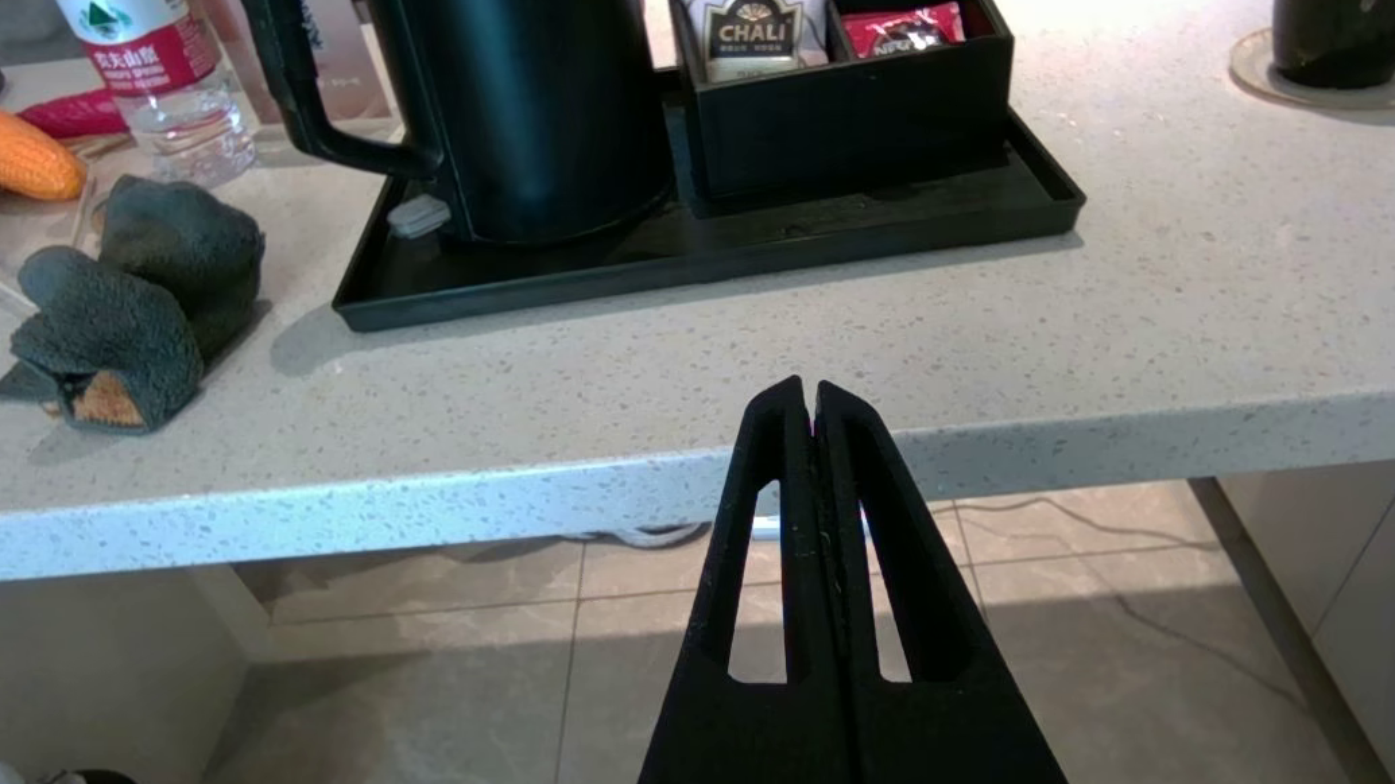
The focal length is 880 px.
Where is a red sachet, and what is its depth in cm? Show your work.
Position in the image: (915, 23)
Edge pixels: (851, 37), (962, 23)
Size in pixels = sqrt((962 - 851)^2 + (37 - 23)^2) = 112 px
True size: about 6.3 cm
Depth = focal length * true size / size in pixels = 880 * 6.3 / 112 = 49.5 cm
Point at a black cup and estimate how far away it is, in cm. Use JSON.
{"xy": [1359, 10], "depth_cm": 47.5}
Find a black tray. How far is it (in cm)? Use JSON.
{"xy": [418, 282], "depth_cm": 45.0}
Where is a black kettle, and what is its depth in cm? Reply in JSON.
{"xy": [514, 46], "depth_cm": 40.3}
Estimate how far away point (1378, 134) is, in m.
0.470
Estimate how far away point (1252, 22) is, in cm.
58.9
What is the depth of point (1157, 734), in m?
1.162
